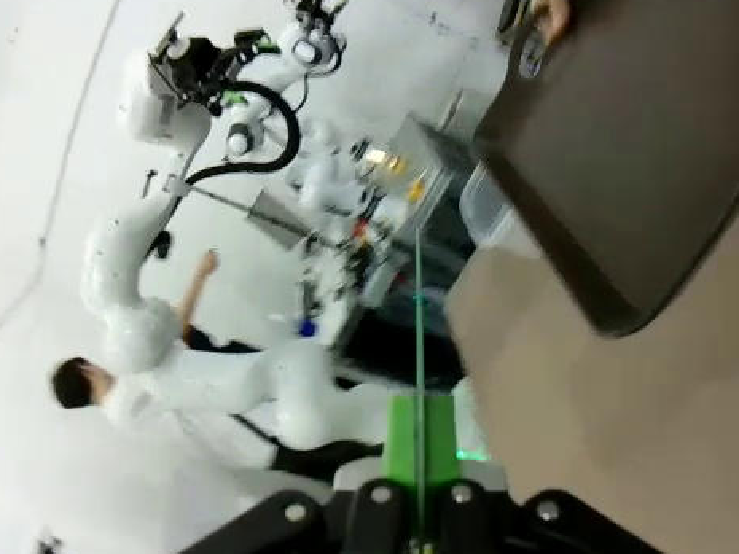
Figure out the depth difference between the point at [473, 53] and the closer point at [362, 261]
0.86 m

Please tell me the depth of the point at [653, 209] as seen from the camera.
0.34 m

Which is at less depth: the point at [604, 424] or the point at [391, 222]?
the point at [604, 424]

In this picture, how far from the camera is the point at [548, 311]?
0.79 m

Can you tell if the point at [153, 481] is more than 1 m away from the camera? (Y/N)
Y

